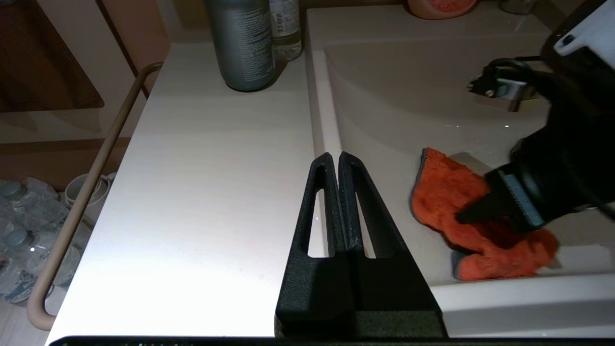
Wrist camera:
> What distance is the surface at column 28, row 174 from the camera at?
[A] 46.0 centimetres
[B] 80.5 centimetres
B
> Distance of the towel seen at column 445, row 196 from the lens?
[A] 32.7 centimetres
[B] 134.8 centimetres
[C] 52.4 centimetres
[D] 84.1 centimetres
A
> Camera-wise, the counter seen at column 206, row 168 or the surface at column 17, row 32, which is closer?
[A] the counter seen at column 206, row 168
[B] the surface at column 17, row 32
A
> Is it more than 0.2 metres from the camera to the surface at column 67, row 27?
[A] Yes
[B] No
A
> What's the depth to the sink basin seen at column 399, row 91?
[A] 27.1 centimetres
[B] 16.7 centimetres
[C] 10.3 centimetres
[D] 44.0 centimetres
D
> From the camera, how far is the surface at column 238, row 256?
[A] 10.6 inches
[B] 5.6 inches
A
